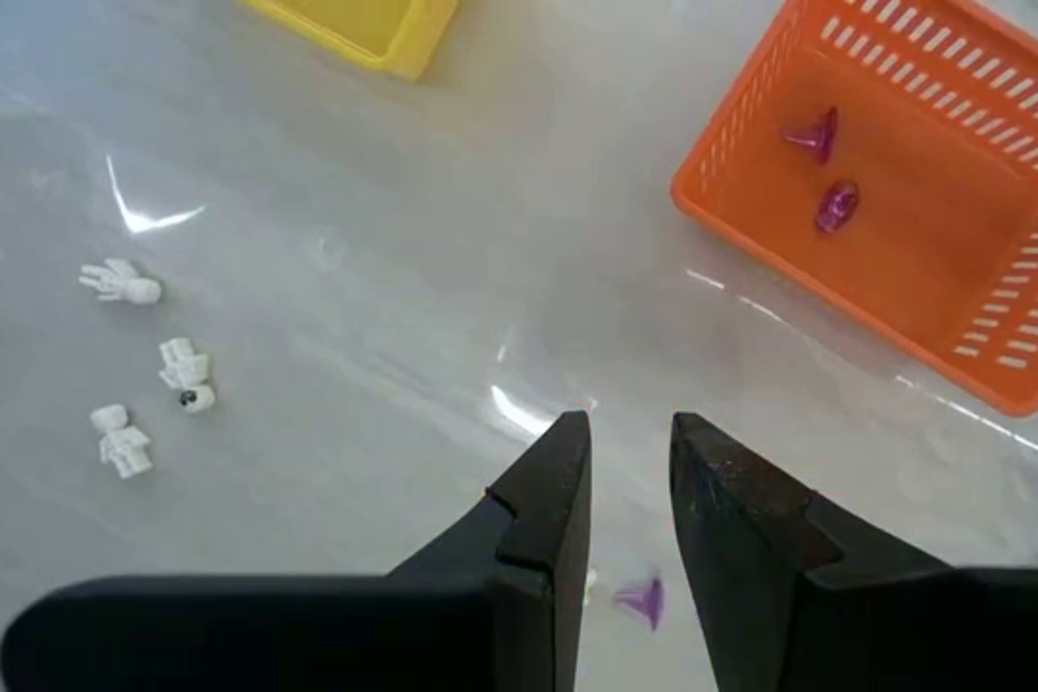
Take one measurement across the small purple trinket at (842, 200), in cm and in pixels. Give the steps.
Real span: about 2.3 cm
Edges: (818, 226), (857, 186)
Apparent span = sqrt((857 - 818)^2 + (226 - 186)^2) = 56 px
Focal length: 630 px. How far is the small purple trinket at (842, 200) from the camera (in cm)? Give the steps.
Depth = focal length * real span / apparent span = 630 * 2.3 / 56 = 25.9 cm
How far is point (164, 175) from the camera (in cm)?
29.1
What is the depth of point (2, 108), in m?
0.294
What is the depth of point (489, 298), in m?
0.285
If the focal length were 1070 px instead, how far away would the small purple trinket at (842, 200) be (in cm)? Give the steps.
Depth = focal length * real span / apparent span = 1070 * 2.3 / 56 = 43.9 cm
